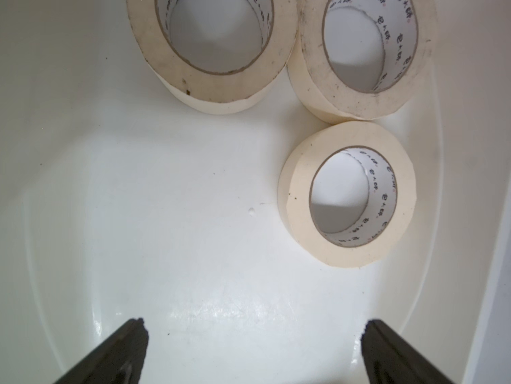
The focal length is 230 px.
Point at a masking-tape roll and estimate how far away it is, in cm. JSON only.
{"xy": [361, 244], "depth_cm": 20.0}
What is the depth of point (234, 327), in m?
0.228
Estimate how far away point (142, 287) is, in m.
0.208
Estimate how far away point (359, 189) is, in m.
0.230
